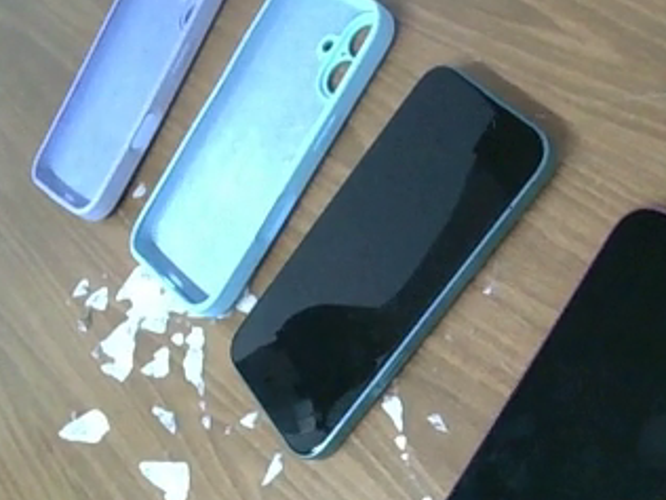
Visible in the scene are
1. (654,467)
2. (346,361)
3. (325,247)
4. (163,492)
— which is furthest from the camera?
(163,492)

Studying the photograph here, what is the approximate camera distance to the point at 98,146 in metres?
0.45

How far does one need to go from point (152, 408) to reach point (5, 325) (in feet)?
0.46

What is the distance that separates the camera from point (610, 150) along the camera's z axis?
0.877 ft

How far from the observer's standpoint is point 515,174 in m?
0.28

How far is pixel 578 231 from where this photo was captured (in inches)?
10.48

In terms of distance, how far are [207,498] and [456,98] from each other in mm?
186

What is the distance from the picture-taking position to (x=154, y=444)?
1.198ft

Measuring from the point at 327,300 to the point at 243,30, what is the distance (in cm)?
16.3

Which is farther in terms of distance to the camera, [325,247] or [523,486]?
[325,247]

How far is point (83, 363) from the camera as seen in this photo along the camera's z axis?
41.5 centimetres

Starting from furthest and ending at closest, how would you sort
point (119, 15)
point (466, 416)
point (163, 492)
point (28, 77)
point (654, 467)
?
point (28, 77) → point (119, 15) → point (163, 492) → point (466, 416) → point (654, 467)

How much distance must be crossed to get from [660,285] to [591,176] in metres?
0.05

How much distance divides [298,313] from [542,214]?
103 millimetres

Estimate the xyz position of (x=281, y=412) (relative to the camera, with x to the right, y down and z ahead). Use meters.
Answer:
(-0.019, 0.062, 0.314)

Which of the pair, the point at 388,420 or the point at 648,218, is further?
the point at 388,420

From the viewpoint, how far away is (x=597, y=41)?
283 millimetres

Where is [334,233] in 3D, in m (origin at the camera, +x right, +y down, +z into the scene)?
(0.001, -0.006, 0.324)

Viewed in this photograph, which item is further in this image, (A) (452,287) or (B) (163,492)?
(B) (163,492)

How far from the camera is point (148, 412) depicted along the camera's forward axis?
14.73 inches

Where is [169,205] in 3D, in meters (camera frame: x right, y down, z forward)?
(-0.075, -0.020, 0.398)

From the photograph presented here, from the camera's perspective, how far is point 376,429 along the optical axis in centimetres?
29.3

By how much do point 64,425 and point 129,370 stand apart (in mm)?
50
